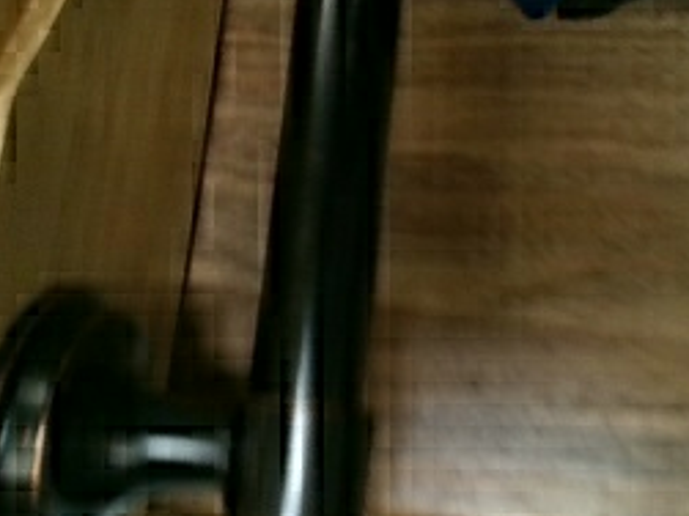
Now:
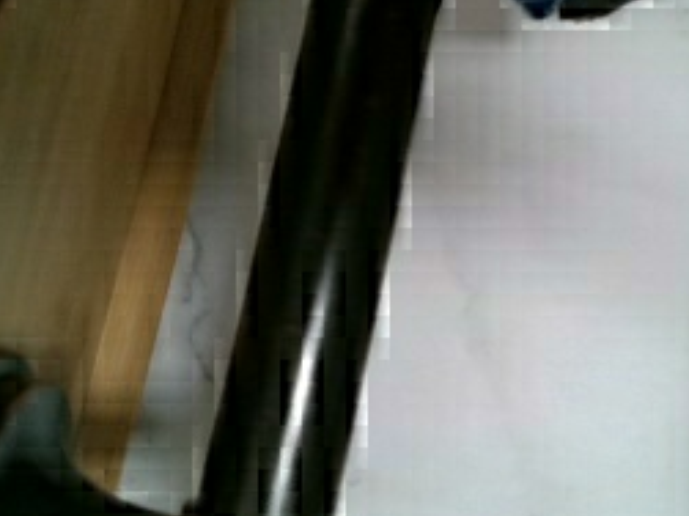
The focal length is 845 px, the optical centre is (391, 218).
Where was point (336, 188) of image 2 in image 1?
moved
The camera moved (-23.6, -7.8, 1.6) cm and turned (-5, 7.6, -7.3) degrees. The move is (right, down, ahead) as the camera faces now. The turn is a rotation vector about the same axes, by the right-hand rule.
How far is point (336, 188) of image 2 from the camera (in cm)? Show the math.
Same point in image 1: it moved, so can't triangulate
Depth ≈ 11.0 cm
